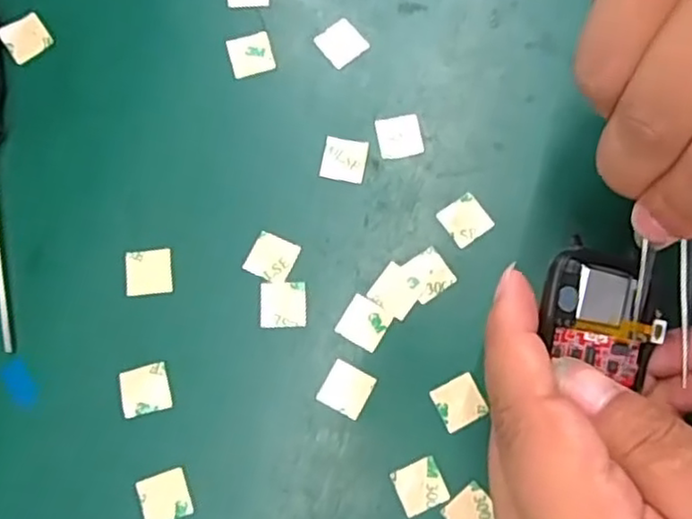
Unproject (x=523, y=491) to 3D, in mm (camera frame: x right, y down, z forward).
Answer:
(44, 57, 167)

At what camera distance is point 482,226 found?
24.4 cm

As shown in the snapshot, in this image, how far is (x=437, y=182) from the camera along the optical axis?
0.249 meters

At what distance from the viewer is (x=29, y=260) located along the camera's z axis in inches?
9.81

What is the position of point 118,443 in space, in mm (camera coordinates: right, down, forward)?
(-74, 61, 238)

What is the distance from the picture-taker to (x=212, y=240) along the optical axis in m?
0.250

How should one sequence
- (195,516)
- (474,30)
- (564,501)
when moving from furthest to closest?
1. (474,30)
2. (195,516)
3. (564,501)

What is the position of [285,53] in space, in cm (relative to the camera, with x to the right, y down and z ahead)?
(-2.2, -7.7, 26.3)

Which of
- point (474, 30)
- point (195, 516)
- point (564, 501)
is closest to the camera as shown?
point (564, 501)

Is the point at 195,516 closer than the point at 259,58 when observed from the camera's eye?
Yes

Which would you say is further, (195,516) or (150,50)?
(150,50)

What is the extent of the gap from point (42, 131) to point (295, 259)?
101 millimetres

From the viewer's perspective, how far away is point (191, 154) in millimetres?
255

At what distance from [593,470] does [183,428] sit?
13.8cm

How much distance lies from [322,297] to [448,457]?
69mm

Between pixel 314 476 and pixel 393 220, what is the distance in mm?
91

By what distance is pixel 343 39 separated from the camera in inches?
10.29

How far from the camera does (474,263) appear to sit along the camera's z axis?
0.792 feet

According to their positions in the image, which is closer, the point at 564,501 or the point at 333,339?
the point at 564,501

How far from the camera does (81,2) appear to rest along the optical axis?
27.0cm

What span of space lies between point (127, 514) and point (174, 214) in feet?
0.331

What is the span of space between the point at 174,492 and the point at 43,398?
0.053 metres

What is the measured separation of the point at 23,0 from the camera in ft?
0.893
